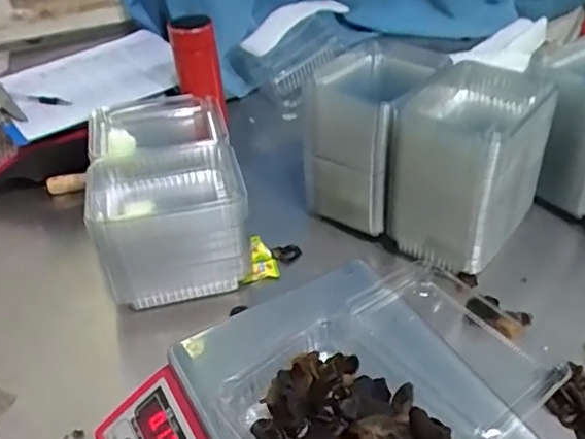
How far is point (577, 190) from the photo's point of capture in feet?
2.512

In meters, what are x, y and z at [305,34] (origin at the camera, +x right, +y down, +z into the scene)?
(0.025, -0.356, 1.119)

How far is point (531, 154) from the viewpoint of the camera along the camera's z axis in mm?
692

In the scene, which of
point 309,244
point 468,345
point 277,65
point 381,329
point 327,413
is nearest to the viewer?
point 327,413

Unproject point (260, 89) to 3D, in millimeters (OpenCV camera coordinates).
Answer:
(-63, -253, 1130)

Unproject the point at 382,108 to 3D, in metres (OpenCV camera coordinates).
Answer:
(0.103, -0.127, 0.664)

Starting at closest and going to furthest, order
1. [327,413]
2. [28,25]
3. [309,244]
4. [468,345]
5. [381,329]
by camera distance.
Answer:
[327,413] < [381,329] < [468,345] < [309,244] < [28,25]

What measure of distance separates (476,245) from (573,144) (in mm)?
206

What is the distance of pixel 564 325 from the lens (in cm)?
80.7

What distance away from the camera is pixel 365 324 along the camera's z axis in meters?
0.539

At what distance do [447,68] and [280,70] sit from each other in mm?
388

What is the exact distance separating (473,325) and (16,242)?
25.37 inches

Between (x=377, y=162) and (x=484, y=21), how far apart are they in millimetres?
771

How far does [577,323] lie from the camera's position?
0.804 meters

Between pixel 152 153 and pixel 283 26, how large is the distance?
50.8 centimetres

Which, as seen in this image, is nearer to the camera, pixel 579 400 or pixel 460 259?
pixel 579 400

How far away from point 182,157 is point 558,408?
19.94 inches

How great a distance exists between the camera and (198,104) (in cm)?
83.6

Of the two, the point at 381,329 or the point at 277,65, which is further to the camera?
the point at 277,65

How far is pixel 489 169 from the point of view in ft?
1.984

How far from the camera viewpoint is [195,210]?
0.639 meters

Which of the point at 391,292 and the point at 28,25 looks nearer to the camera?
the point at 391,292

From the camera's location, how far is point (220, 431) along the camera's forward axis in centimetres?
47.1
